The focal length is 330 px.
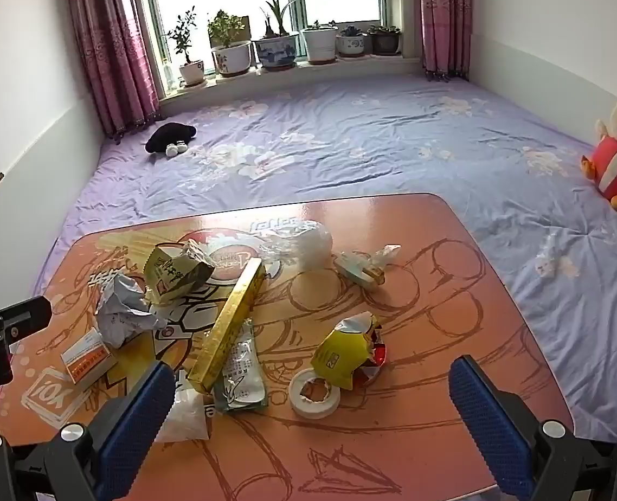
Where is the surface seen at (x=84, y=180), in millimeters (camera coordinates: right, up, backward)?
(-948, 309, -1166)

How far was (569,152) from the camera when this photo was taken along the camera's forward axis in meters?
1.024

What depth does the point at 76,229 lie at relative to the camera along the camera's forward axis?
0.919 metres

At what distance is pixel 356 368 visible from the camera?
0.764 ft

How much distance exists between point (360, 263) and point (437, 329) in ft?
0.317

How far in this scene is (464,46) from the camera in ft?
5.162

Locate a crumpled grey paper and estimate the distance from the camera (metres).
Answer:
(122,314), 0.279 metres

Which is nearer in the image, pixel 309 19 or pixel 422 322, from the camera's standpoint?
pixel 422 322

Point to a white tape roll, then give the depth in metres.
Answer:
(313,392), 0.237 metres

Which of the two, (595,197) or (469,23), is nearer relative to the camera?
(595,197)

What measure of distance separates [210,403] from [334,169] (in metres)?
0.913

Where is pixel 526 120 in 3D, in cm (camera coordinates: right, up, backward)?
(104.3, 64.5, -127.2)

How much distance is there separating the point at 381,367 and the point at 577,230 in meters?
0.872

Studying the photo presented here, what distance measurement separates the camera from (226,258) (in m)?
0.378

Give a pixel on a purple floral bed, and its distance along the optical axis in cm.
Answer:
[369, 148], 114.4 cm

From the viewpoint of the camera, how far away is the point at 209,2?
4.559 ft

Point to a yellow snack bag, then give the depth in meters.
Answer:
(177, 270), 0.312 meters

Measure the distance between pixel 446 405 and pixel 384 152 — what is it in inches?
39.88

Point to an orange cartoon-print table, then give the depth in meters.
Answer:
[467,321], 0.282 meters

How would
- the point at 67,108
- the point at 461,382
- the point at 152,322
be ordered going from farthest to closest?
the point at 67,108 > the point at 152,322 > the point at 461,382

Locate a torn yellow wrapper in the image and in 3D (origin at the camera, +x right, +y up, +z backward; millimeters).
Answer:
(349, 346), at (31, -71, -238)

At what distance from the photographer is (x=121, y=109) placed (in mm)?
1377

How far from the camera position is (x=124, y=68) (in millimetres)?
1251
